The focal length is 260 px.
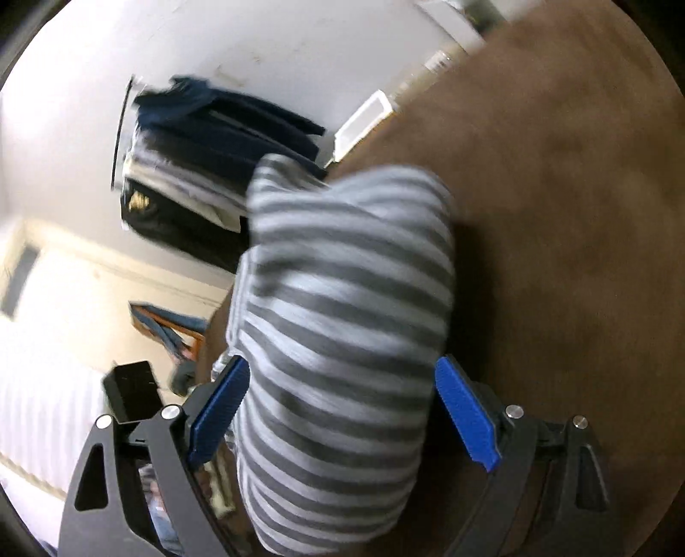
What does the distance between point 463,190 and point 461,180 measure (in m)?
0.010

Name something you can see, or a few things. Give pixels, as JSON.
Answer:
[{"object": "striped garment", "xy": [342, 326]}]

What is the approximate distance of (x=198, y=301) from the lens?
1922 millimetres

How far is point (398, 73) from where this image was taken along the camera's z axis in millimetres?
855

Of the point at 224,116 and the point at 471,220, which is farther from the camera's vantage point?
the point at 224,116

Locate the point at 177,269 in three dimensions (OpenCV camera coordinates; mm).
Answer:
(-1322, -134, 1845)

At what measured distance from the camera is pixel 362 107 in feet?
3.127

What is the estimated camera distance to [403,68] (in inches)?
32.77

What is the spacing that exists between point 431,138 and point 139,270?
223.4cm

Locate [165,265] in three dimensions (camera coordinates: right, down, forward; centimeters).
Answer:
(-142.0, -16.5, 179.2)

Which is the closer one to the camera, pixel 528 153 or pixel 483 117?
pixel 528 153

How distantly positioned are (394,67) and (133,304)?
5.952ft

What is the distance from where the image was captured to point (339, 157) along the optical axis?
959mm

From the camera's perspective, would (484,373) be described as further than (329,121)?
No

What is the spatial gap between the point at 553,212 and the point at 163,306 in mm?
2172

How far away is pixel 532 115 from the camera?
5.05 inches

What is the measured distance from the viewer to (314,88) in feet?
2.941

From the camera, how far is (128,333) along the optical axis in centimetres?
140.0
